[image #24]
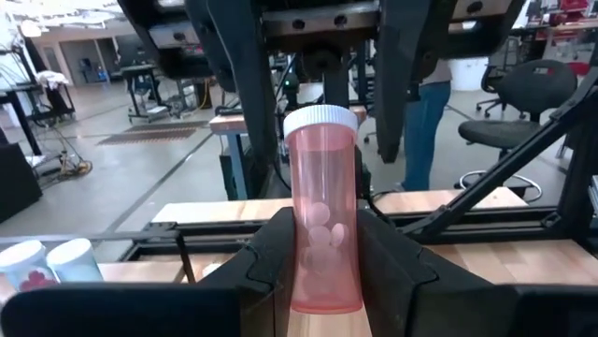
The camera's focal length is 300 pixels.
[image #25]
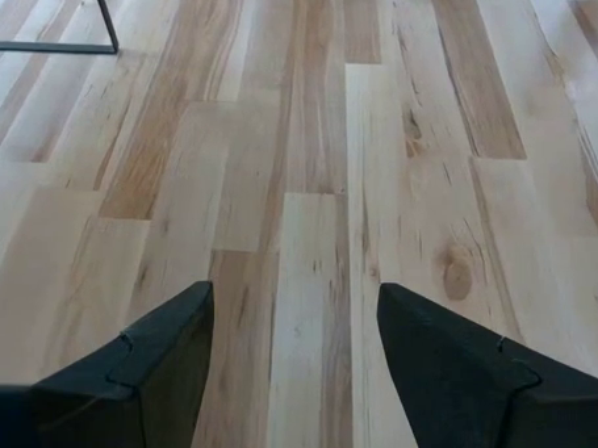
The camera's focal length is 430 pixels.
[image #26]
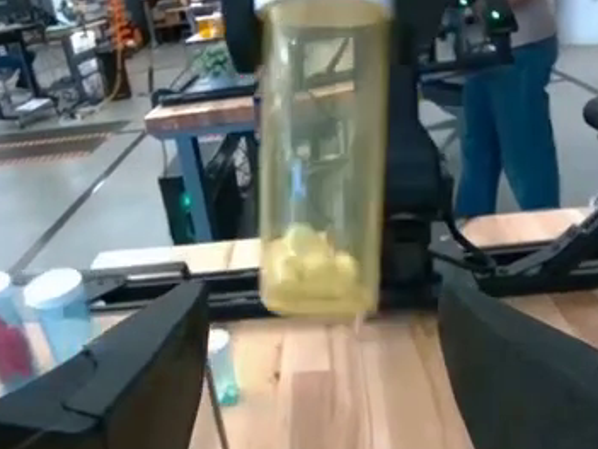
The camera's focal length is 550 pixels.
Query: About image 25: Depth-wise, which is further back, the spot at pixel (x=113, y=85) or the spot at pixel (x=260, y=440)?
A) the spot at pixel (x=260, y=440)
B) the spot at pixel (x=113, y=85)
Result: B) the spot at pixel (x=113, y=85)
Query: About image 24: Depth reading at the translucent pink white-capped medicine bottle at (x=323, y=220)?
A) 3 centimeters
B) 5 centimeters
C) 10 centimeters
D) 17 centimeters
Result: C) 10 centimeters
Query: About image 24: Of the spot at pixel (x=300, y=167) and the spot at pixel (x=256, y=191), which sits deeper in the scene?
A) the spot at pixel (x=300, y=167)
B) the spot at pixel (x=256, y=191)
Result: B) the spot at pixel (x=256, y=191)
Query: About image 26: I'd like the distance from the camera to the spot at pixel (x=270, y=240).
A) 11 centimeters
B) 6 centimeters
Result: A) 11 centimeters
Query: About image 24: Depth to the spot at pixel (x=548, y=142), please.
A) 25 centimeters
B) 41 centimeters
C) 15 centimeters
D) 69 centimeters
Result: B) 41 centimeters
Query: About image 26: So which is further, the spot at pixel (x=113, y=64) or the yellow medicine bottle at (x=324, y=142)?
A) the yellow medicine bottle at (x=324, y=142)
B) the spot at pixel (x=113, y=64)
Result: B) the spot at pixel (x=113, y=64)
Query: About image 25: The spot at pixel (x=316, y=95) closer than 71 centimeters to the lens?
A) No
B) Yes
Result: B) Yes
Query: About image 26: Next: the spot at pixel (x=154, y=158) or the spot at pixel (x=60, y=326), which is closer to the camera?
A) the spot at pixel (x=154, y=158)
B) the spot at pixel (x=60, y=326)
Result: B) the spot at pixel (x=60, y=326)
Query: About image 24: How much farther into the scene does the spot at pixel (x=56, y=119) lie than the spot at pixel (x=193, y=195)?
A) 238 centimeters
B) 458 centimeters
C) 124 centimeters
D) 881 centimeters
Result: A) 238 centimeters
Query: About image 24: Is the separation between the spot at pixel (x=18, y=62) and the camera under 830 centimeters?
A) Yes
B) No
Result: A) Yes
